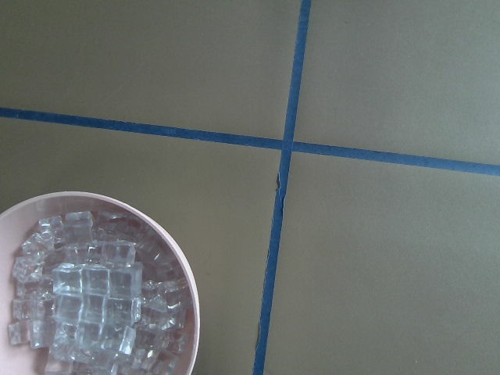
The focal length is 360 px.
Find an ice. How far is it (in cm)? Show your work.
Position in the image: (19, 328)
Opposite edges: (17, 322), (20, 343)
Size in the image = √((20 − 17)² + (343 − 322)²) = 21 px
Physical size ≈ 1.9 cm
Distance from the camera = focal length × physical size ÷ size in the image = 360 × 1.9 ÷ 21 = 32.6 cm
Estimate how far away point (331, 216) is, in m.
0.366
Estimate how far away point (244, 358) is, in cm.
36.6
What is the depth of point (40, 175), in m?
0.385
